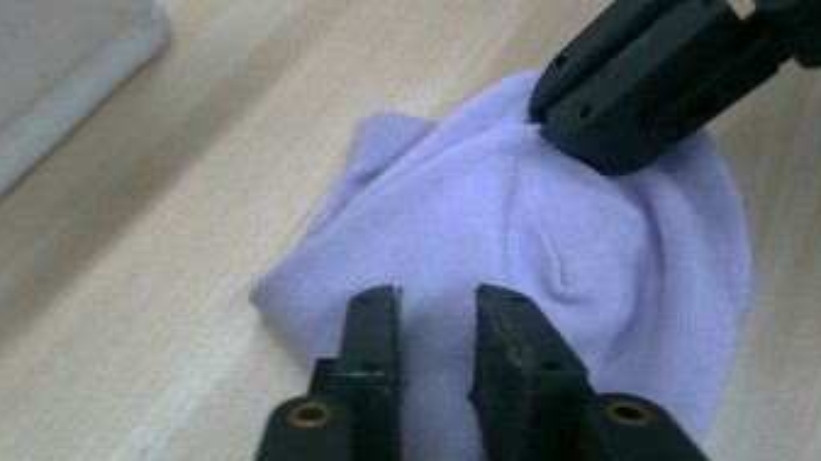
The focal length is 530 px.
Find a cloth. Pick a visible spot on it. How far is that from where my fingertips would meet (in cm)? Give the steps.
Where the fingertips would meet: at (439, 328), depth ~ 11.4 cm
Cloth: at (464, 208), depth ~ 10.2 cm
Forward = object depth - fingertip depth = 10.2 - 11.4 = -1.2 cm
Right of the fingertips ~ 0.4 cm
Down from the fingertips ~ -2.4 cm
Straight-line distance = sqrt(forward**2 + right**2 + down**2) = sqrt((-1.2)**2 + 0.4**2 + (-2.4)**2) = 2.7 cm
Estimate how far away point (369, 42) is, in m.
0.150
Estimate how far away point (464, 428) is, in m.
0.091
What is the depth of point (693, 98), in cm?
9.8
